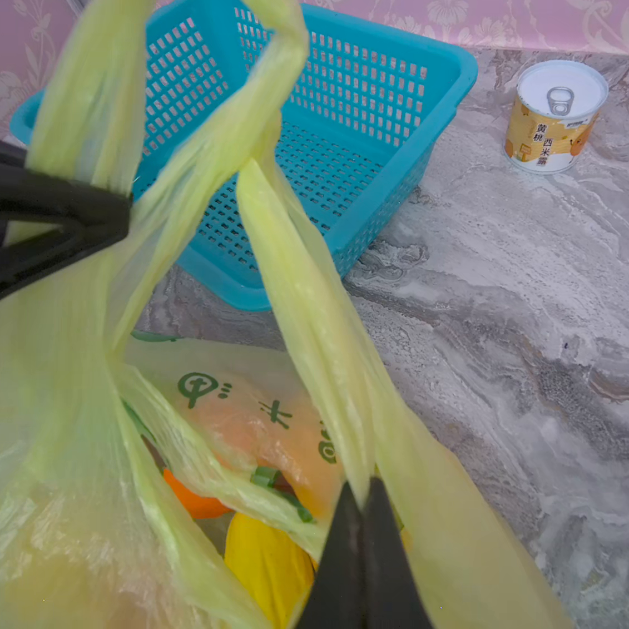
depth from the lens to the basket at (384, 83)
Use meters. approximately 0.355 meters
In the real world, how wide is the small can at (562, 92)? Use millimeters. approximately 68 millimeters
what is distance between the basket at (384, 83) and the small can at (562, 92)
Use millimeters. approximately 159 millimeters
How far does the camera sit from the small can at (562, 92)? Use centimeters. approximately 33.1 centimeters
